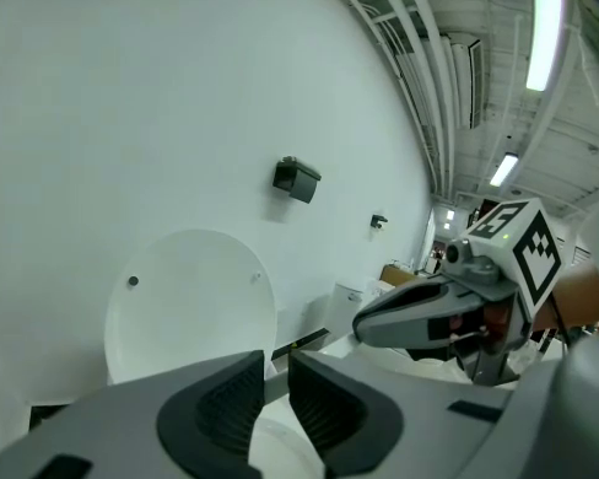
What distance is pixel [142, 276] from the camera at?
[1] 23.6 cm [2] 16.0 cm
1
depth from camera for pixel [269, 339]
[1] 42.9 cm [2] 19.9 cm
1
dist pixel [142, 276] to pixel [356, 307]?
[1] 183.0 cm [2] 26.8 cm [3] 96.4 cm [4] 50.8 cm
3
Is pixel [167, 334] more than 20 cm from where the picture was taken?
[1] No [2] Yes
2
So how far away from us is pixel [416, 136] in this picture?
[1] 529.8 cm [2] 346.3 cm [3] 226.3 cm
3
